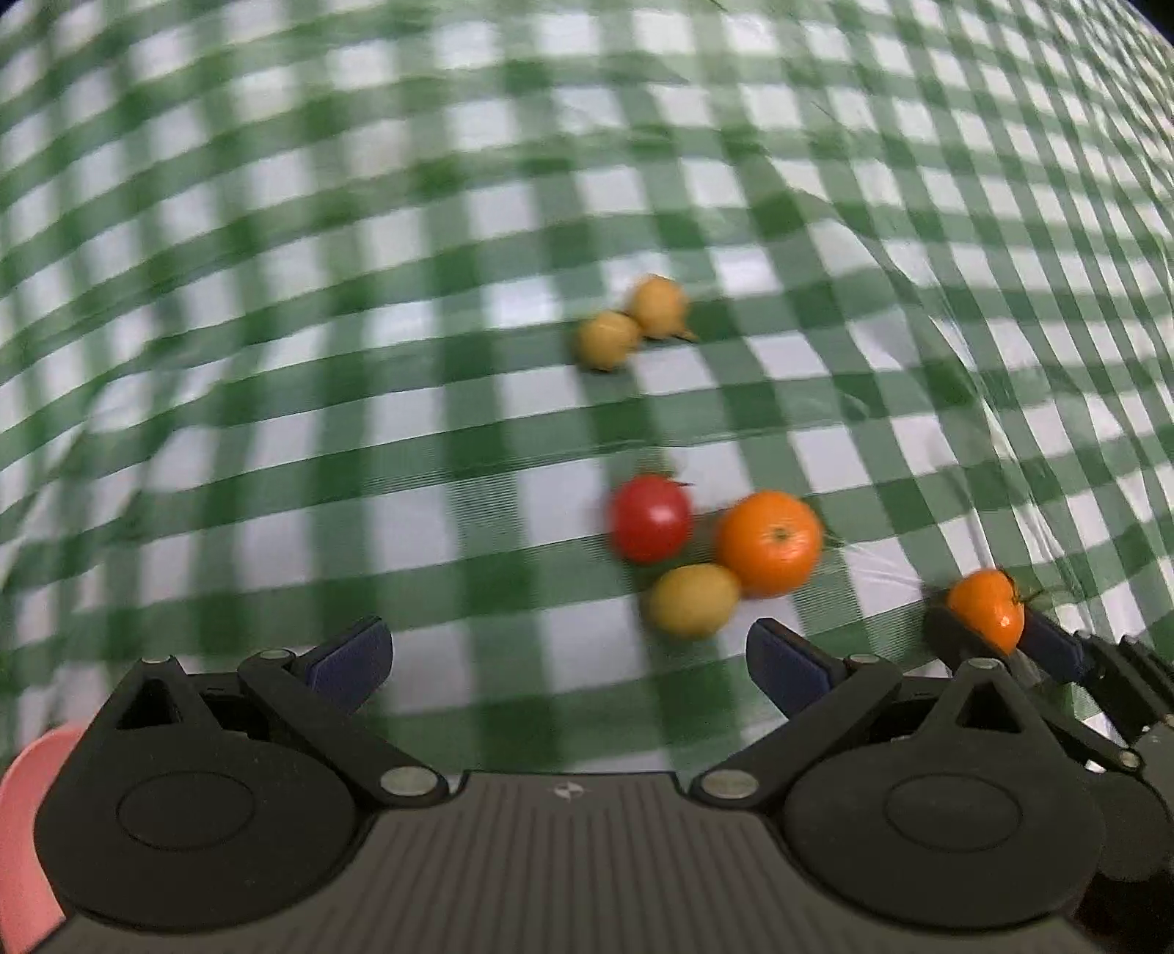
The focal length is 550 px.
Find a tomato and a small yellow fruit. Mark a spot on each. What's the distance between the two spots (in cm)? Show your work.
Tomato: at (650, 508), depth ≈ 18.9 cm
Small yellow fruit: at (690, 601), depth ≈ 17.4 cm
Gap across the image ≈ 3.2 cm
Depth gap = 18.9 - 17.4 = 1.5 cm
Distance = √(gap across the image² + depth gap²) = √(3.2² + 1.5²) = 3.5 cm
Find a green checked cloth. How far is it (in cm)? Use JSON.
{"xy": [307, 246], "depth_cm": 25.9}
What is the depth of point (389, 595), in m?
0.195
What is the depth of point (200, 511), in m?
0.208
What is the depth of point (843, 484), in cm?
21.6
